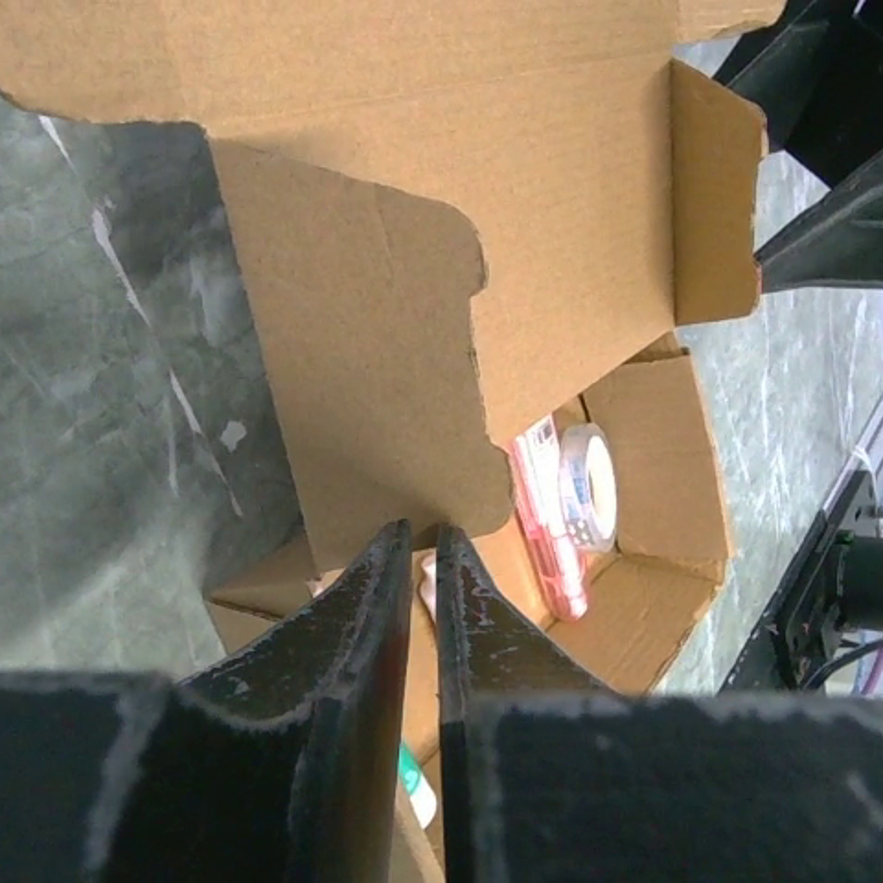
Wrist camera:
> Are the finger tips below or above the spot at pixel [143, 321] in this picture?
In the picture, the finger tips are below the spot at pixel [143, 321].
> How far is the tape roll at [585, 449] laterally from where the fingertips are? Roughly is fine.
5 cm to the right, roughly.
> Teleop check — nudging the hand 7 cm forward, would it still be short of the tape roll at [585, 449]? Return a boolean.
True
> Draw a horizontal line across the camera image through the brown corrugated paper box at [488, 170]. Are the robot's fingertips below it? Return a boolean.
True.
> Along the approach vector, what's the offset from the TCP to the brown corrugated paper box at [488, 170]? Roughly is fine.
Around 10 cm to go.
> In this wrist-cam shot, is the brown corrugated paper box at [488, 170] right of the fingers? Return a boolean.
True
